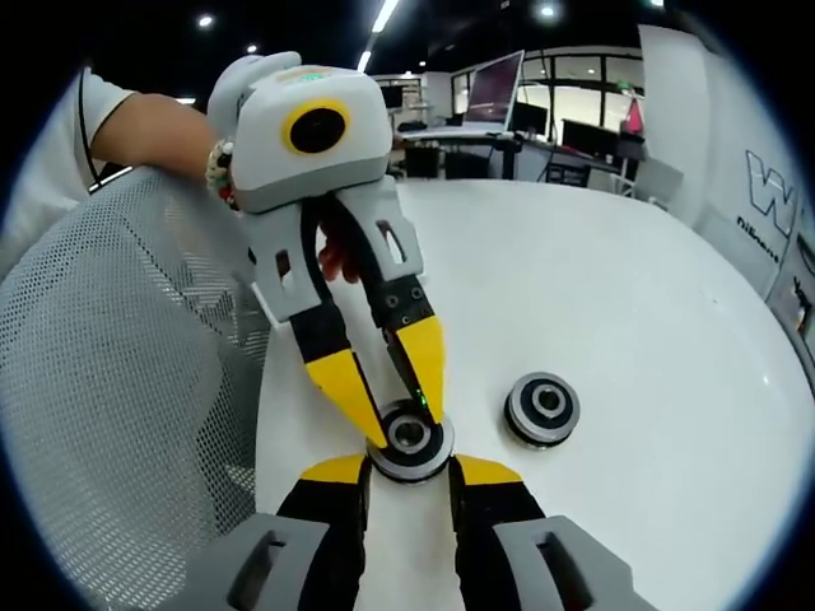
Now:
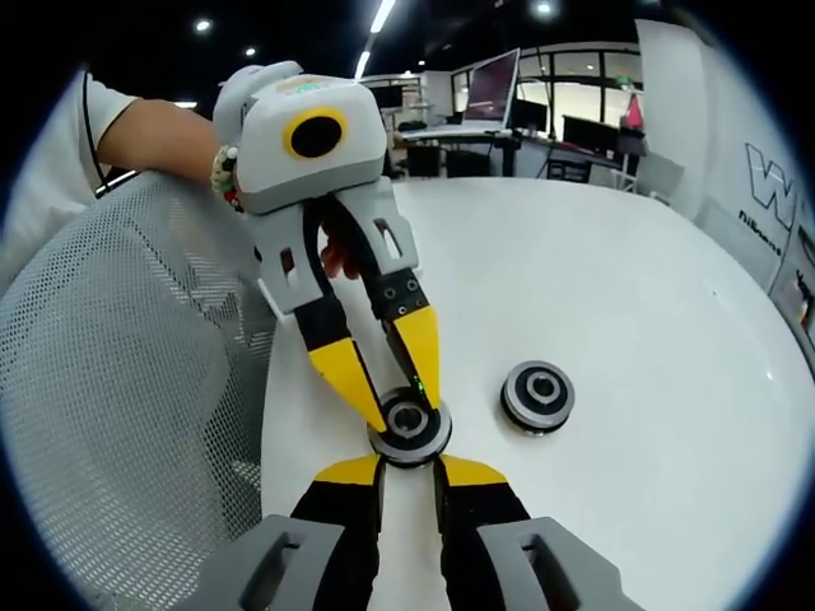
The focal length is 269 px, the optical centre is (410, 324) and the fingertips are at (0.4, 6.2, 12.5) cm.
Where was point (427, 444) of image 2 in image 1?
[429, 460]
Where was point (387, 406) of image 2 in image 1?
[388, 420]
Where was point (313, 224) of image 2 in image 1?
[312, 224]
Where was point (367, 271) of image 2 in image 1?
[368, 276]
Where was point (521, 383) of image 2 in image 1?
[526, 396]
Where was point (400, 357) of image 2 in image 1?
[402, 368]
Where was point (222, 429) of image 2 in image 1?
[214, 438]
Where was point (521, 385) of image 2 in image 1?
[526, 397]
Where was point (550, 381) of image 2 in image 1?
[556, 394]
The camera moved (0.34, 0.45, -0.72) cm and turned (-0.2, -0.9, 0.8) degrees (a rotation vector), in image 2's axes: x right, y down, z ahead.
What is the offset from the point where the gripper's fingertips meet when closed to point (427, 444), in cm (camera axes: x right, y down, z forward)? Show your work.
In image 1: (429, 460)
Lens distortion: too large to triangulate
Estimated depth ≈ 11.8 cm
Right of the camera ≈ 0.8 cm
Down from the camera ≈ 5.7 cm
From the fingertips = (right, down, depth) − fingertips = (0.8, 5.7, 11.8) − (0.4, 6.2, 12.5) = (0.4, -0.5, -0.7) cm
Between the fingers? yes
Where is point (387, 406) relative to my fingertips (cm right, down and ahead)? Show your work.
In image 1: (388, 420)
Lens distortion: too large to triangulate
Estimated depth ≈ 13.2 cm
Right of the camera ≈ -1.2 cm
Down from the camera ≈ 4.2 cm
From the fingertips = (right, down, depth) − fingertips = (-1.2, 4.2, 13.2) − (0.4, 6.2, 12.5) = (-1.6, -2.0, 0.7) cm
Between the fingers? no
